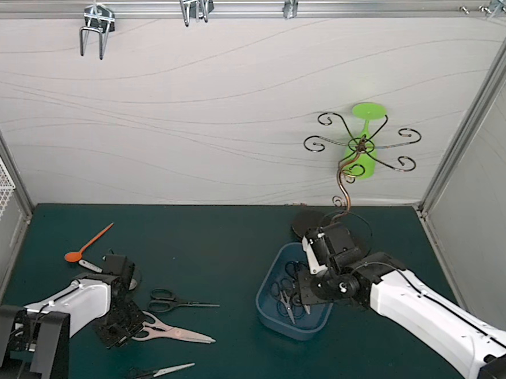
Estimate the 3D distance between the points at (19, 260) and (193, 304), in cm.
48.2
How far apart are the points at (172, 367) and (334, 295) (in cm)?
40.6
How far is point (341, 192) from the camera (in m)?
1.026
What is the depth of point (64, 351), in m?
0.522
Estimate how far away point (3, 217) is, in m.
0.774
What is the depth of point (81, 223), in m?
1.194
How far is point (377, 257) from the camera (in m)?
0.646
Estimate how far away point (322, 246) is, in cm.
70.4
